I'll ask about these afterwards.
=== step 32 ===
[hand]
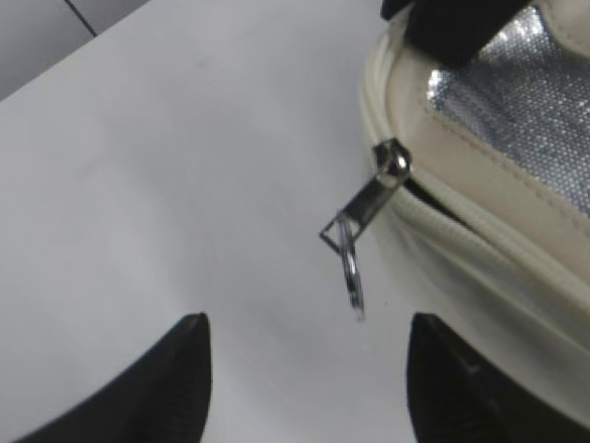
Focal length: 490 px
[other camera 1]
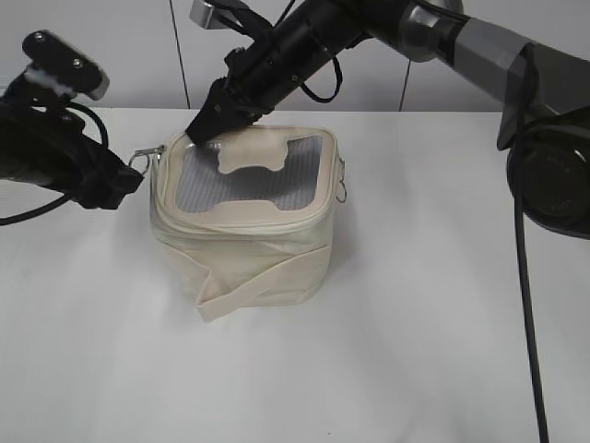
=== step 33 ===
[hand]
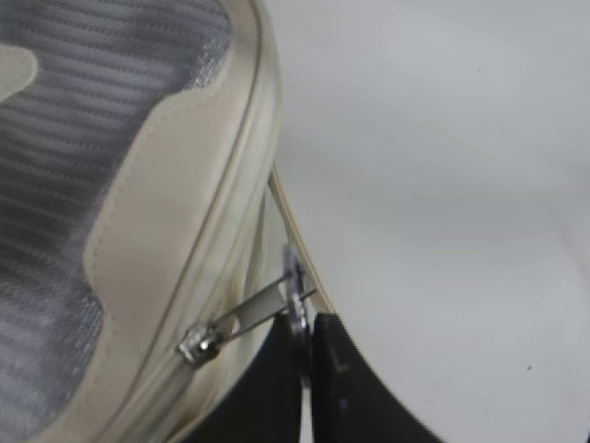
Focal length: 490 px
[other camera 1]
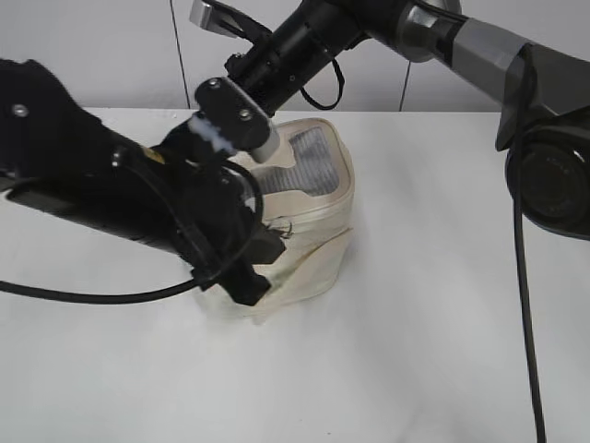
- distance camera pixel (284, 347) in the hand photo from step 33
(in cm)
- about 9.8 centimetres
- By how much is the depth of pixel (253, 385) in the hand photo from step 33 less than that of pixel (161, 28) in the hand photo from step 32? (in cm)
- 30.2 centimetres
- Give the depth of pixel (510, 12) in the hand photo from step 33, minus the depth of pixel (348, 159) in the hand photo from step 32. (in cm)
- 4.6 centimetres
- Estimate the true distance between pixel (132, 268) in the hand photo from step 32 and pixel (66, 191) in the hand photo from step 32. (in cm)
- about 8.4 centimetres
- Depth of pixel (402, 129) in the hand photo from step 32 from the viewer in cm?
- about 13.6 centimetres
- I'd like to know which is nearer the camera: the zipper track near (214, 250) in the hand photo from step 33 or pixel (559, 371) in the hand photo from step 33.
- the zipper track near (214, 250) in the hand photo from step 33
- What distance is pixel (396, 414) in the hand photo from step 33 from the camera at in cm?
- about 7.7 centimetres
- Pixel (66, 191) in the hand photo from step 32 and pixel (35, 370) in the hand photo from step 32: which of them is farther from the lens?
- pixel (66, 191) in the hand photo from step 32
